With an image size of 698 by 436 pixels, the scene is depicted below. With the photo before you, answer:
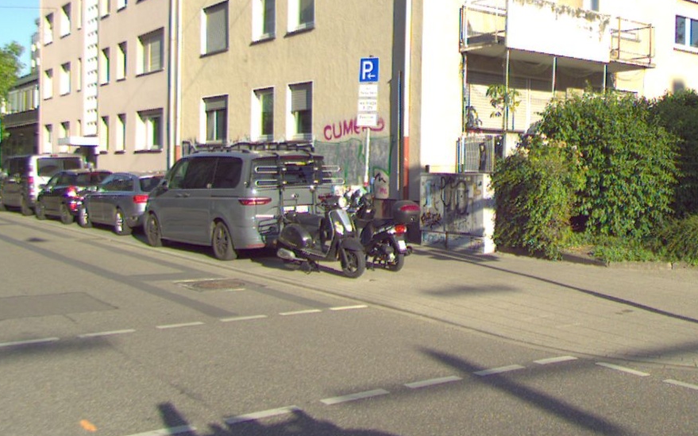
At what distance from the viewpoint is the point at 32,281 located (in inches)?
451

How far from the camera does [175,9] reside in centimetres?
2756

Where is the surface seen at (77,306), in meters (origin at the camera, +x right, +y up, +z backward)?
(-2.96, -0.94, -9.31)

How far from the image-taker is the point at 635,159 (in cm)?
1349

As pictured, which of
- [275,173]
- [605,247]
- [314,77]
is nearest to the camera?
[605,247]

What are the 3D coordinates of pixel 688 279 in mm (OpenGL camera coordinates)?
(4844, -856, -10788)

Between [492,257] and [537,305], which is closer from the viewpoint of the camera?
[537,305]

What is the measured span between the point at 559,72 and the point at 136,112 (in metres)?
18.3

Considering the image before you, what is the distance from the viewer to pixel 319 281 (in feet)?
36.9

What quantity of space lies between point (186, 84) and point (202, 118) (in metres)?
1.74

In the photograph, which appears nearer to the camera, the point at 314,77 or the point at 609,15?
the point at 609,15

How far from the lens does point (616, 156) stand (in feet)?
44.2

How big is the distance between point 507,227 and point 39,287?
757cm

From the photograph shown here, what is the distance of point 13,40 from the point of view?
45.4 metres

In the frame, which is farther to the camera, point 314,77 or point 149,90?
point 149,90

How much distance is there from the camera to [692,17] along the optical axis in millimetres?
24529

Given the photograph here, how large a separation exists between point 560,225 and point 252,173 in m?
5.35

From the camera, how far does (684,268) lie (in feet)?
38.3

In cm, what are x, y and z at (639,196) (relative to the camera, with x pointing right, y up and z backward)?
(523, 36, -1363)

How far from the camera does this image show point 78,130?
38234 millimetres

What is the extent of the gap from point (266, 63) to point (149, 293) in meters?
12.9

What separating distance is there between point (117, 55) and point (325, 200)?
78.6ft

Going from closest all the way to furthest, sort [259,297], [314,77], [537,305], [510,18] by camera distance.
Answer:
[537,305]
[259,297]
[510,18]
[314,77]
